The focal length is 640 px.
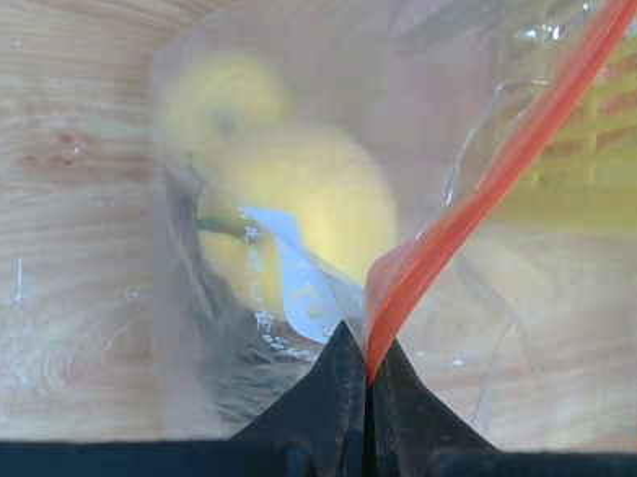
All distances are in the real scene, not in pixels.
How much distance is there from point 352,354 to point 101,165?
0.25 meters

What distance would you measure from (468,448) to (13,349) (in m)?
0.29

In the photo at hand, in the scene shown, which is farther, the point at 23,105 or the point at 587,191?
the point at 23,105

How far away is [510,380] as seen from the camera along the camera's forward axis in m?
0.40

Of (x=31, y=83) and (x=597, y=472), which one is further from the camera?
(x=31, y=83)

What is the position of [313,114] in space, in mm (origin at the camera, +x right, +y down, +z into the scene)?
(-2, -68, 358)

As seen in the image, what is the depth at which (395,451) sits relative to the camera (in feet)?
0.25

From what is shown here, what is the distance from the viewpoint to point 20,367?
0.32 metres

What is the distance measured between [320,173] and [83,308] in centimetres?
13.9

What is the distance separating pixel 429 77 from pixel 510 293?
0.14 m

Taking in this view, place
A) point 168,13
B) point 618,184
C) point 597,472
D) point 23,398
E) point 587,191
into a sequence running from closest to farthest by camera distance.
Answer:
point 597,472, point 618,184, point 587,191, point 23,398, point 168,13

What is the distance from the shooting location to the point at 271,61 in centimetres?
35.5

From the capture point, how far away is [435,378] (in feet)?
1.25

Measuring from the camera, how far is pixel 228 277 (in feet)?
1.11

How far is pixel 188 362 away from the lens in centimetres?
34.1

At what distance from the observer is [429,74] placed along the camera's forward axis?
1.246 feet

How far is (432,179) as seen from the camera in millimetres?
375

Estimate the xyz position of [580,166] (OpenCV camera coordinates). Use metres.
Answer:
(0.117, -0.032, 0.277)

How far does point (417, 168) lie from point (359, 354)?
0.862 ft

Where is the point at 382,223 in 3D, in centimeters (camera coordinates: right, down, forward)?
(3.6, -0.8, 35.3)

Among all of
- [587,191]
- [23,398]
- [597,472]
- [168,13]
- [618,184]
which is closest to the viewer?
[597,472]

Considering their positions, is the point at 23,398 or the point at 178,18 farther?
the point at 178,18

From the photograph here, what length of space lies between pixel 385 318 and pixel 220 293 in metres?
0.23
